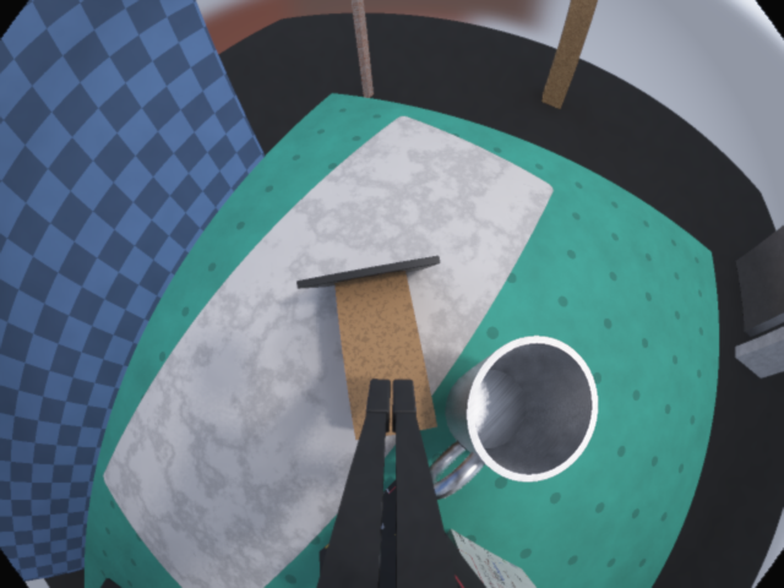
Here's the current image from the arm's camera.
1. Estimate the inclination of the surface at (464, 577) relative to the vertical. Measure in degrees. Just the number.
0
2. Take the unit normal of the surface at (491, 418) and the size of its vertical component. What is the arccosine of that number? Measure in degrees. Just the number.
0
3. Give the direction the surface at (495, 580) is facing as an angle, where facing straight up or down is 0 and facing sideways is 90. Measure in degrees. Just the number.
90
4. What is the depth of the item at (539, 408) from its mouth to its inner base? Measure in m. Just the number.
0.09
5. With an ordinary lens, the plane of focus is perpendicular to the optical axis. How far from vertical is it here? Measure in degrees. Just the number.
68
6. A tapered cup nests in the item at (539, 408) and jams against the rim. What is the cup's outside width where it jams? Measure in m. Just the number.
0.07
